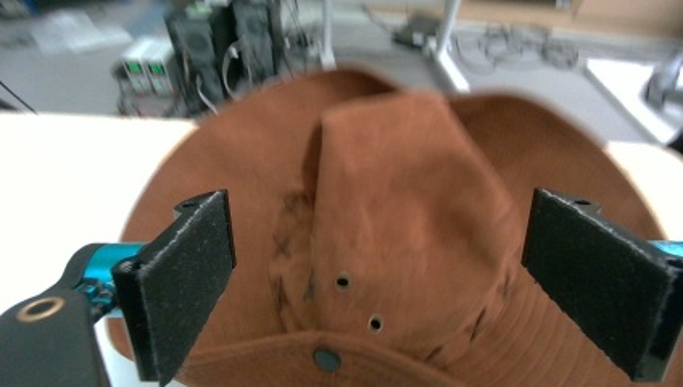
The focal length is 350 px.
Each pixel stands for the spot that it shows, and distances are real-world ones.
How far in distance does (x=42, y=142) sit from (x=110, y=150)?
59 millimetres

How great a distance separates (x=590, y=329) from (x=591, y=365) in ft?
0.521

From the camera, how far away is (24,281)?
0.697 ft

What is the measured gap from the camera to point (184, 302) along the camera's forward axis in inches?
2.90

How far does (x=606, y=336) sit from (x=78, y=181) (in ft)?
1.062

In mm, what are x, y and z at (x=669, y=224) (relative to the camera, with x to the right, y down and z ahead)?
(281, 27, 298)

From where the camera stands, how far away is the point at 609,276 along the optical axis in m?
0.072

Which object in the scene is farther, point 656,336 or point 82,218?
point 82,218

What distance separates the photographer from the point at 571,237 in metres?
0.083

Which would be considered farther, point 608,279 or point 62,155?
point 62,155

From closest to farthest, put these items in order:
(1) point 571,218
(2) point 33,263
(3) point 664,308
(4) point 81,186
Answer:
(3) point 664,308 → (1) point 571,218 → (2) point 33,263 → (4) point 81,186

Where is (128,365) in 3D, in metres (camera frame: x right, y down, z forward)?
(-0.114, 0.092, 0.186)

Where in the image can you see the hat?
(403, 210)

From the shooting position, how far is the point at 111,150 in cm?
28.9

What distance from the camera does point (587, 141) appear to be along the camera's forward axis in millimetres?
258

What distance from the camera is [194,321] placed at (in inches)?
3.07

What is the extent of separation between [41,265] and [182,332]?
215mm

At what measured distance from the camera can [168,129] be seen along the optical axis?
0.311m
